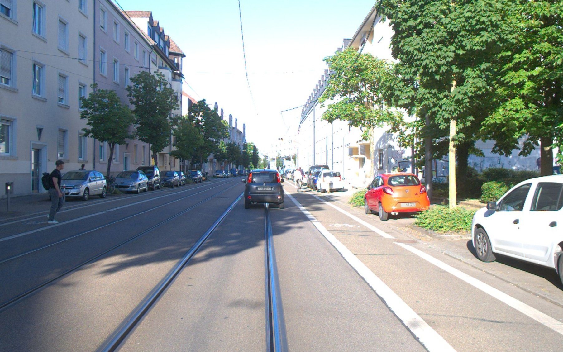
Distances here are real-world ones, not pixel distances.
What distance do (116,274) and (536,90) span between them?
1348cm

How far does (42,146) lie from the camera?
27.8 metres

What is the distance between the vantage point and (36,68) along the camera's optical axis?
27282mm

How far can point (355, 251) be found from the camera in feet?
31.5

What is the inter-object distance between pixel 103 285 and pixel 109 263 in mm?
1706

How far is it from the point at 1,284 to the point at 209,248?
12.5ft

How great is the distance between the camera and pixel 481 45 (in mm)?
11880

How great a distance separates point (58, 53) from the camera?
1165 inches

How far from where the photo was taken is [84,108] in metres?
34.5

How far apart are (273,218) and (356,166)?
29322 millimetres

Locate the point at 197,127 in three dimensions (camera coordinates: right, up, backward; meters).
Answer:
(-12.14, 6.68, -72.39)

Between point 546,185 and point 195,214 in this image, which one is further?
point 195,214

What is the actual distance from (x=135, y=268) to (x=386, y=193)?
10583mm

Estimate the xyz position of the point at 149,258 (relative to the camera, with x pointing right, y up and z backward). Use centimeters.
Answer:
(-226, -134, -862)

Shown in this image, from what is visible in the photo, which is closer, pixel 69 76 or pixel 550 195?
pixel 550 195

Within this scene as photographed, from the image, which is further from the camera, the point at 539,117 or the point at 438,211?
the point at 539,117

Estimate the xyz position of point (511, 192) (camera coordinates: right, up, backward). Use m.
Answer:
(3.88, -0.26, -8.50)

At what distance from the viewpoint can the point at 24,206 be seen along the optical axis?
20033 mm

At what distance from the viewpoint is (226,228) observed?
13043mm

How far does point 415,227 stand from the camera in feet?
45.9

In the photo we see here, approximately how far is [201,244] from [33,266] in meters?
3.27

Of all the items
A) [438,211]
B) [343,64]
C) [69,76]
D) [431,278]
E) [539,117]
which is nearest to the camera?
[431,278]

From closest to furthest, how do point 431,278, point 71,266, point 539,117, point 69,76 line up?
1. point 431,278
2. point 71,266
3. point 539,117
4. point 69,76
